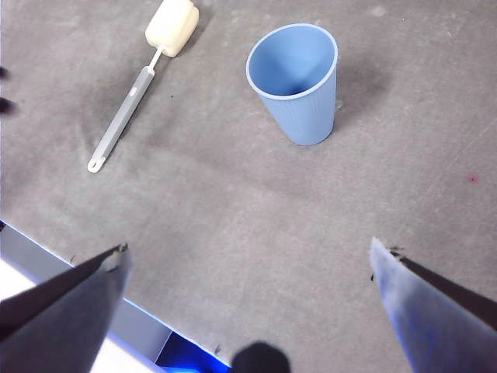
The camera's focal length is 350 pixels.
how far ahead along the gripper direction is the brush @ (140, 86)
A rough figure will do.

Approximately 40 cm

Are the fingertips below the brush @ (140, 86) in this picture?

Yes

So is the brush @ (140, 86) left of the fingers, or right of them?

Left

